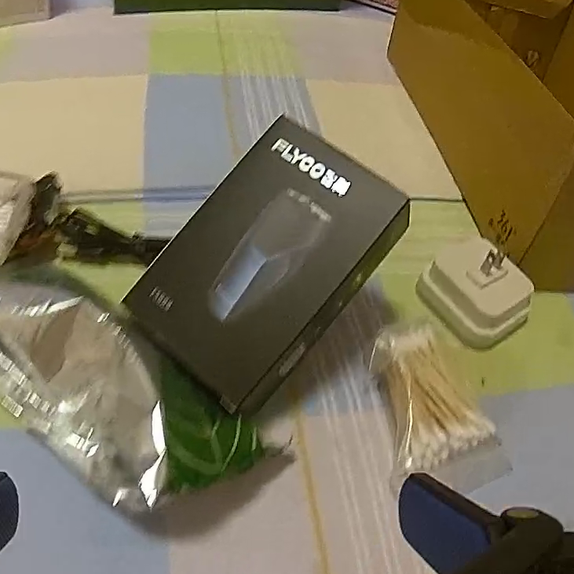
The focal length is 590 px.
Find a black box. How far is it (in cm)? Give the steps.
Pixel: (297, 224)
Opposite edges: (181, 363), (354, 161)
Apparent size = √((354 − 181)² + (363 − 161)²) = 266 px
Real size ≈ 12.5 cm
Distance = focal length × real size / apparent size = 590 × 12.5 / 266 = 27.7 cm
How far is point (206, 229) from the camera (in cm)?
27.9
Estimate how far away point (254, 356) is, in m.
0.26
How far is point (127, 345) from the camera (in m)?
0.26
